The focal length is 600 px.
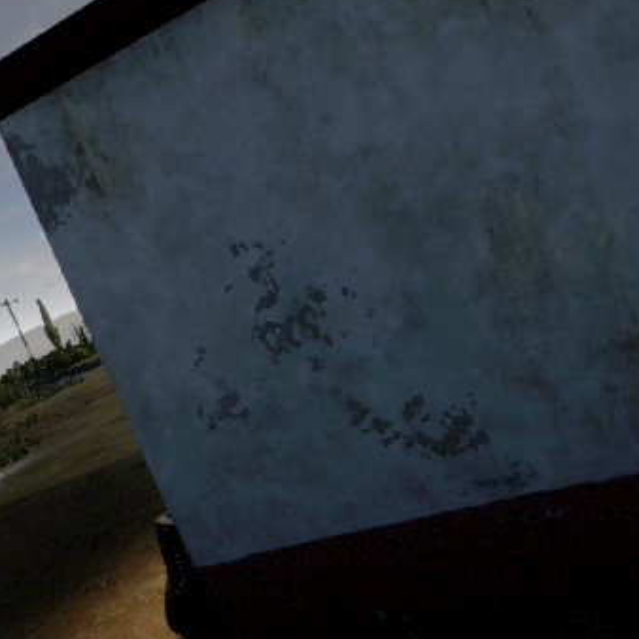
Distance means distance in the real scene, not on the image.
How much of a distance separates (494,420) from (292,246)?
1491 mm

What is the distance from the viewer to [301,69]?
3.24m

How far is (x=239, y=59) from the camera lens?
10.8 feet

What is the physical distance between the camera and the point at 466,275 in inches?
130

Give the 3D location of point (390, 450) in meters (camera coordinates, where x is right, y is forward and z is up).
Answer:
(0.40, 3.61, -0.78)

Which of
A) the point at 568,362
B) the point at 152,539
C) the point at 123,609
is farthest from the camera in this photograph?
the point at 152,539

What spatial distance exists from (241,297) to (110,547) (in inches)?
225

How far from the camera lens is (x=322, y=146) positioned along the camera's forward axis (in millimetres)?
3307

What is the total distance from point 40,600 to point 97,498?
3658 millimetres

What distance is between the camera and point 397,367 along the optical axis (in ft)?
11.5

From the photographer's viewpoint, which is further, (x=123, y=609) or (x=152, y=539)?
(x=152, y=539)

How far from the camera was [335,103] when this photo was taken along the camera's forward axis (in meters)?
3.25

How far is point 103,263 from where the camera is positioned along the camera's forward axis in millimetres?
3695

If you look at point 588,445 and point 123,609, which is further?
point 123,609

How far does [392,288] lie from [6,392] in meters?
38.8

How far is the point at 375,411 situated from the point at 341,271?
0.84 metres

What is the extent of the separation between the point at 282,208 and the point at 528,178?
128 cm

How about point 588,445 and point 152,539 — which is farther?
point 152,539

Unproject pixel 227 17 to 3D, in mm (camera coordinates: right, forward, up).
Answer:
(-503, 3253, 1609)

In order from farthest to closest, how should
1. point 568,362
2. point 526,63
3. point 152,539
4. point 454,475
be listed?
point 152,539, point 454,475, point 568,362, point 526,63

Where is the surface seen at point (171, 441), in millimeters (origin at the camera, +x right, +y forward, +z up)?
(-985, 3874, -801)

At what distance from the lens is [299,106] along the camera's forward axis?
328 centimetres

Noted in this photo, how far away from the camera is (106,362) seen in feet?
12.6
